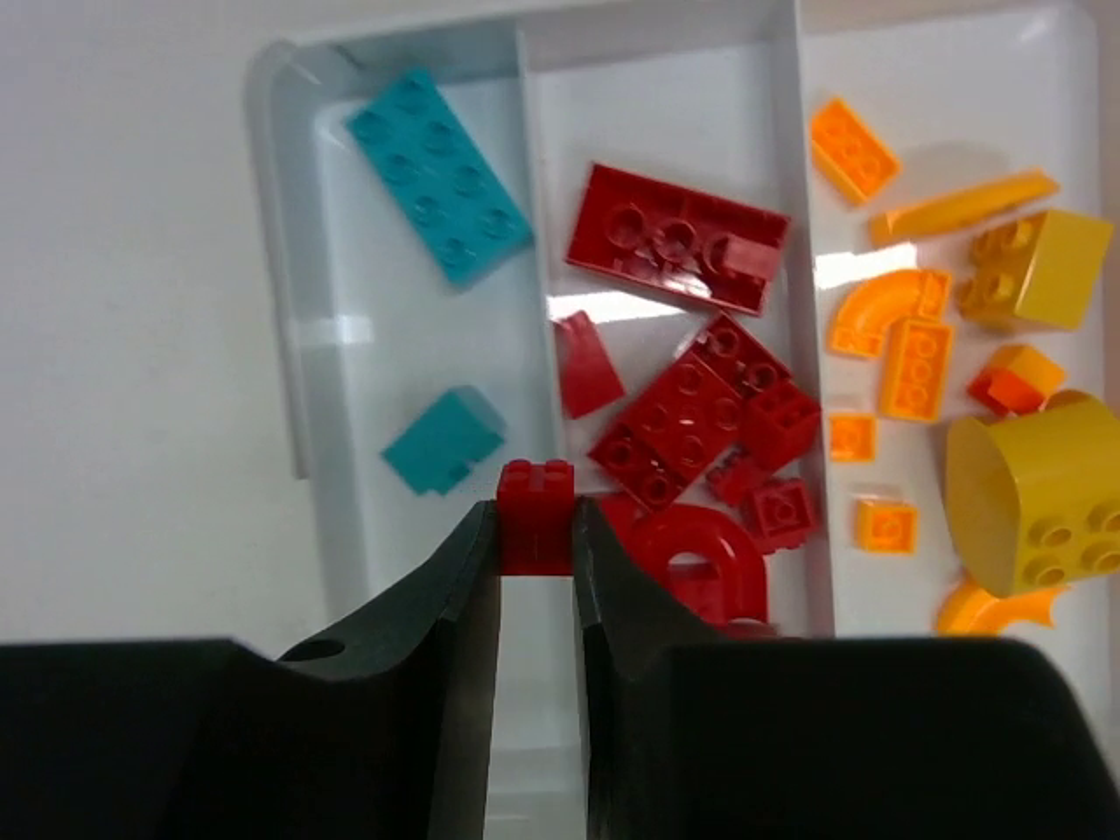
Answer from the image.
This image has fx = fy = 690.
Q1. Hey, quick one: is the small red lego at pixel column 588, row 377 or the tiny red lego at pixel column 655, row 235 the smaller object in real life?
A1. The small red lego

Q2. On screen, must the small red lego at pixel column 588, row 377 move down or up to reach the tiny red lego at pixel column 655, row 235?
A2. Up

